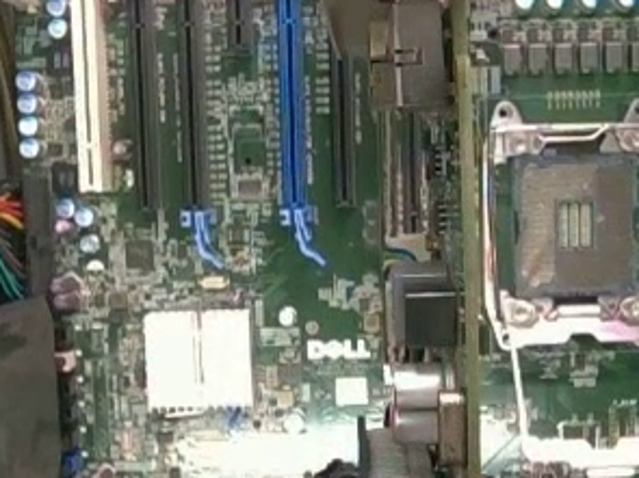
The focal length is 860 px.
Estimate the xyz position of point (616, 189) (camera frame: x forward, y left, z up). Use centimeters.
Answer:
(34.5, -12.2, 2.1)

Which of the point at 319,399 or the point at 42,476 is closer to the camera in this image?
the point at 42,476

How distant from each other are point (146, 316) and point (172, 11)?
126 mm

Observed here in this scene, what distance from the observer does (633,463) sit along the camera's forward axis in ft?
0.993

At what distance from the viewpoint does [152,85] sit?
1.155 ft

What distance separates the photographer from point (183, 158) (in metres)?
0.353

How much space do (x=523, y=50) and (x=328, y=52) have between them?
80mm

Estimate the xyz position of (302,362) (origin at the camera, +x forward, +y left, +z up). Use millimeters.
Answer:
(361, 7, -52)

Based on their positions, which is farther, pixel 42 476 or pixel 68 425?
pixel 68 425

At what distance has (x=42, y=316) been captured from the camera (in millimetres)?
336

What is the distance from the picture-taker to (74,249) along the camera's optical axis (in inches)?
14.32

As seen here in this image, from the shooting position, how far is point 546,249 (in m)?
0.349

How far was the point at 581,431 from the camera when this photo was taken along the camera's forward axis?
35.6cm

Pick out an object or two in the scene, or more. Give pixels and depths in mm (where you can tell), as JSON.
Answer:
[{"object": "gpu", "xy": [429, 299]}, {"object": "motherboard", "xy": [217, 364], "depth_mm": 356}, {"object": "CPU socket", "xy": [572, 221], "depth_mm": 348}]

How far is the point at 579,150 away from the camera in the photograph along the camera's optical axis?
1.132ft

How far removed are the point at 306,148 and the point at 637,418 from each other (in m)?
0.180

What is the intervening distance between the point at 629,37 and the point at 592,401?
15.2 centimetres
